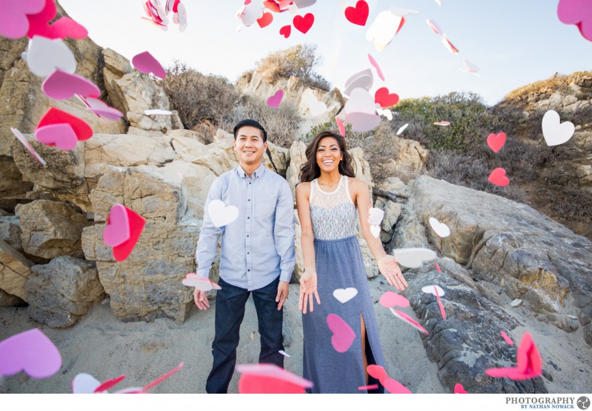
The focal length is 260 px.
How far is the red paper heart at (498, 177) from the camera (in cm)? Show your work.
Endpoints: (488, 179), (509, 179)
Actual span ≈ 16.8 cm
Span in the image = 509 − 488 = 21 px
Depth = focal length × actual span ÷ span in the image = 260 × 16.8 ÷ 21 = 208.0 cm
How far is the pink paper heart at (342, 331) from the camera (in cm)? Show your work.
Endpoints: (334, 313), (342, 352)
Actual span ≈ 29.3 cm
Span in the image = √((342 − 334)² + (352 − 313)²) = 40 px
Depth = focal length × actual span ÷ span in the image = 260 × 29.3 ÷ 40 = 190.4 cm
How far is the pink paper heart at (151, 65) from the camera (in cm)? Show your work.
Endpoints: (137, 53), (164, 78)
Actual span ≈ 23.7 cm
Span in the image = √((164 − 137)² + (78 − 53)²) = 37 px
Depth = focal length × actual span ÷ span in the image = 260 × 23.7 ÷ 37 = 166.5 cm
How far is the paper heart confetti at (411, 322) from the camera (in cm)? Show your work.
Endpoints: (389, 308), (428, 333)
Actual span ≈ 32.6 cm
Span in the image = √((428 − 389)² + (333 − 308)²) = 46 px
Depth = focal length × actual span ÷ span in the image = 260 × 32.6 ÷ 46 = 184.3 cm
